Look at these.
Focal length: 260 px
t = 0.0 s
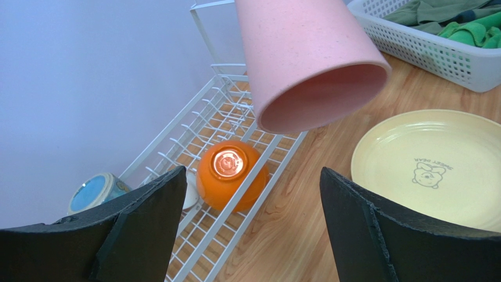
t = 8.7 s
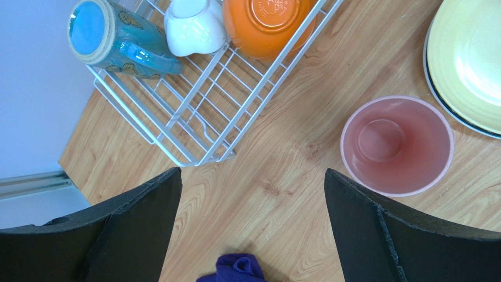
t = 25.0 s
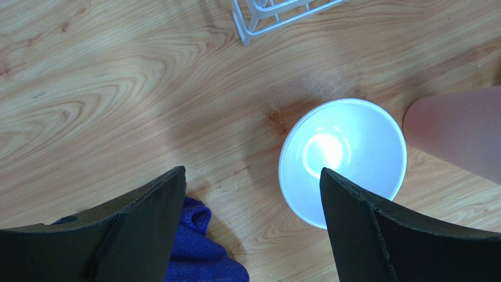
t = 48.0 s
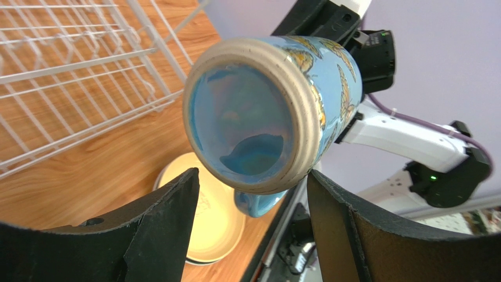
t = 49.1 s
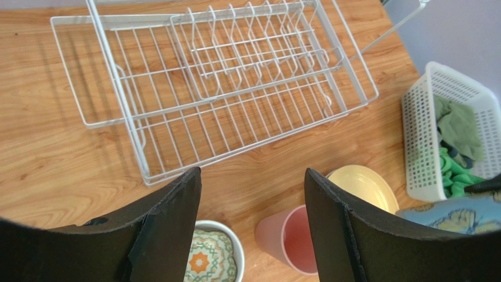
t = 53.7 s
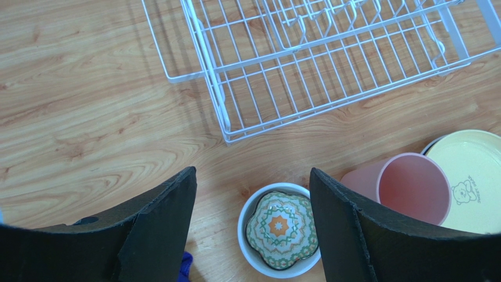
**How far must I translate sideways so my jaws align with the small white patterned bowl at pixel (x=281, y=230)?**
Right: 39 mm

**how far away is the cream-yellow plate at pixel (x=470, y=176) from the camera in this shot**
405 mm

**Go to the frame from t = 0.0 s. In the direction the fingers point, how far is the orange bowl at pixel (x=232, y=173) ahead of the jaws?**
115 mm

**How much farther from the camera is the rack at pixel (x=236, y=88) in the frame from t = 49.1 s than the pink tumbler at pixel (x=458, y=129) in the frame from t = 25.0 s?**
290 mm

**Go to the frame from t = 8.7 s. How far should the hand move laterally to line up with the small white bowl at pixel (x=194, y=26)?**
Left: 76 mm

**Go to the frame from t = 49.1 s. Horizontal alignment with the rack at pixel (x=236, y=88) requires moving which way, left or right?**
Left

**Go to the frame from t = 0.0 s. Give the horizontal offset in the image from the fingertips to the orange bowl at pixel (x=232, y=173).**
Left: 31 mm

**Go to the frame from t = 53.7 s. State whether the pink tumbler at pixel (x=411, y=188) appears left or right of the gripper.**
Right

